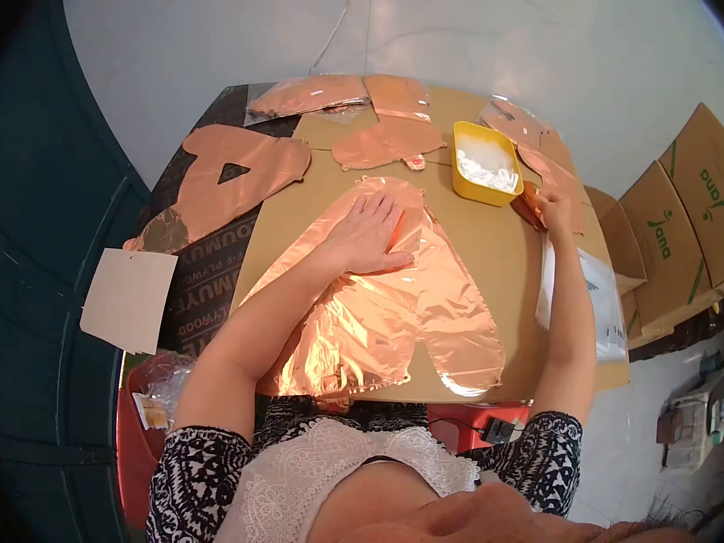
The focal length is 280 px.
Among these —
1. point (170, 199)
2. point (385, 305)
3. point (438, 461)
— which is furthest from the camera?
point (170, 199)

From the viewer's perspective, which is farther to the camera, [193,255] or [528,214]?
[528,214]

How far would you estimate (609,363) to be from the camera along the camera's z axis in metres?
0.351

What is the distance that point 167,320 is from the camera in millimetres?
377

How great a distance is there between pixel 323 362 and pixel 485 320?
246 mm

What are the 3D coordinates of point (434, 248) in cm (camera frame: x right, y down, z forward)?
(11.7, -3.7, 44.0)

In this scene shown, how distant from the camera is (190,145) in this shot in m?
0.549

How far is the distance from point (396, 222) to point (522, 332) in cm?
27.4

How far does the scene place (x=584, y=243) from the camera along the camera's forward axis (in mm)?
467

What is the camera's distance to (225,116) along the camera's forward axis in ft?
1.943

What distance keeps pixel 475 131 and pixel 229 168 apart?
1.717 feet

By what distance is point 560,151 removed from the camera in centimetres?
57.6

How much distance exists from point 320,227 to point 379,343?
0.674 ft

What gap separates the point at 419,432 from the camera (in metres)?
0.304

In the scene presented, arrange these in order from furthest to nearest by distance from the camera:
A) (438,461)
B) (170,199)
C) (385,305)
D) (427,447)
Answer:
(170,199) > (385,305) > (427,447) > (438,461)

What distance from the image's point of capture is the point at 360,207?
0.455 metres

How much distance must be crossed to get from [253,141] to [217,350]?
1.572ft

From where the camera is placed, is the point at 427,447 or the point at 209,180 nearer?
the point at 427,447

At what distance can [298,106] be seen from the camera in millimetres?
579

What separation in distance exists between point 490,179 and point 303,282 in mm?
372

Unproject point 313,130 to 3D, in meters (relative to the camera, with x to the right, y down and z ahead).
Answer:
(-0.109, -0.308, 0.548)

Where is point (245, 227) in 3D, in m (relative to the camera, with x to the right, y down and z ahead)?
(-0.203, -0.076, 0.450)
